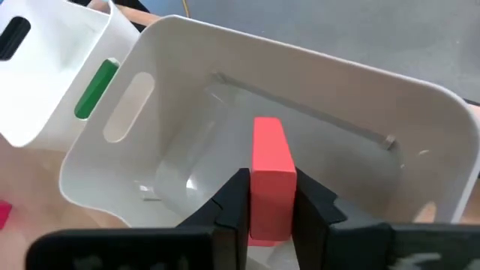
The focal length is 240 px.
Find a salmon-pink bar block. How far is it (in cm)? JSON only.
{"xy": [271, 169], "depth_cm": 8.2}
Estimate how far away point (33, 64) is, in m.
0.308
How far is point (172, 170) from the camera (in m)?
0.226
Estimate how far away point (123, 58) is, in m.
0.214
